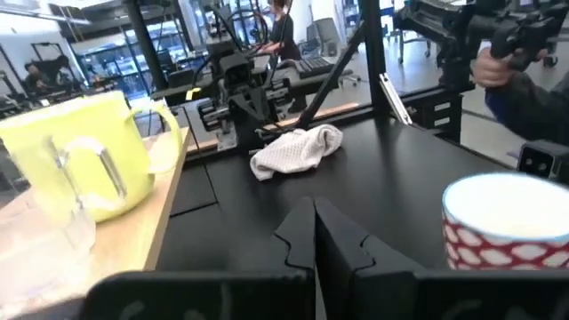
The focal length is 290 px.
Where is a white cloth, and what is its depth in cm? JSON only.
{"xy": [293, 155], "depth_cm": 56.7}
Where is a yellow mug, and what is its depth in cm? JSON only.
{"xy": [74, 142], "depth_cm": 15.6}
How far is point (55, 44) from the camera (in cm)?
421.6
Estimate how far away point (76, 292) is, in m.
0.159
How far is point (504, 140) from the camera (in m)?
2.091
